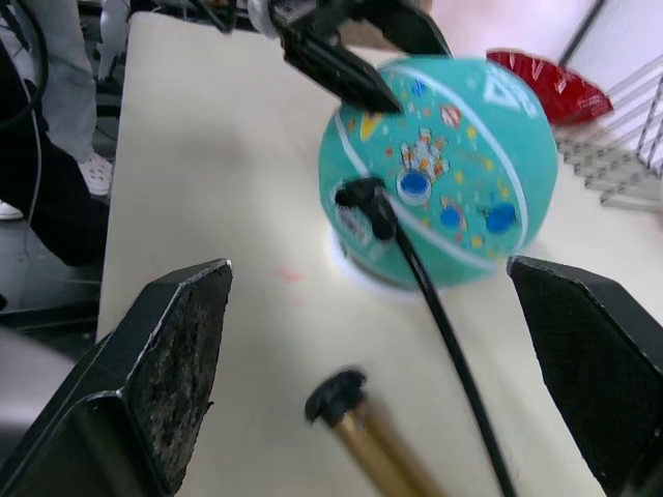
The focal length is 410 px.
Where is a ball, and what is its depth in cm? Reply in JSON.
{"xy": [466, 161], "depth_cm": 23.3}
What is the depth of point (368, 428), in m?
0.242
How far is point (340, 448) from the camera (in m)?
0.237
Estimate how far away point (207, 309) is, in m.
0.085
